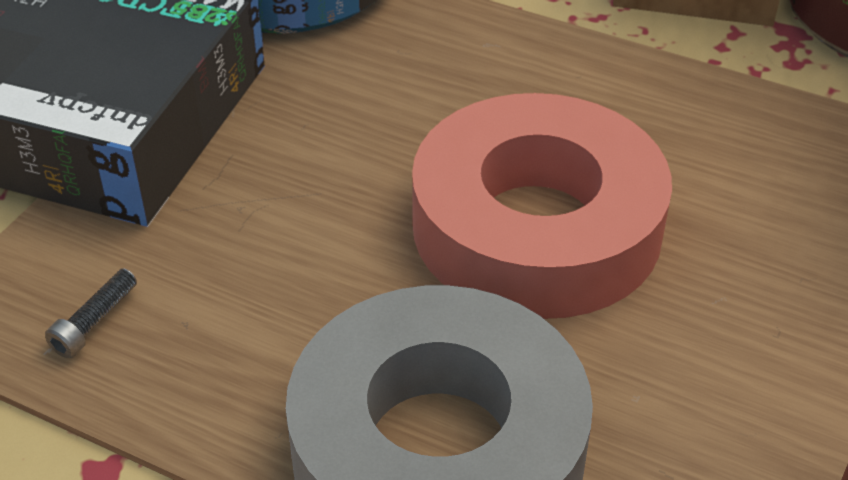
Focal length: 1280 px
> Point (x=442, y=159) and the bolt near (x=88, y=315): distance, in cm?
Roughly 9.9 centimeters in a straight line.
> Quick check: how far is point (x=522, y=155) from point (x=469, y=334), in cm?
~7.3 centimeters
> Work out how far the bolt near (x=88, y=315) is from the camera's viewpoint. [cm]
The camera is 31.6 centimeters from the bolt near (x=88, y=315).
